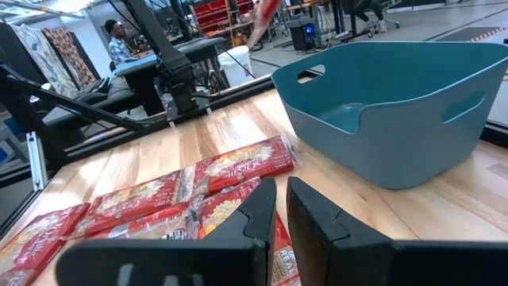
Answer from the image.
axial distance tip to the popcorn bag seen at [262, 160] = 278 millimeters
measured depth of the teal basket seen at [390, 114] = 235 millimeters
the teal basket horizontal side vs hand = right
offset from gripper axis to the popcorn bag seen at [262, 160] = 1 millimeter to the left, 111 millimeters down
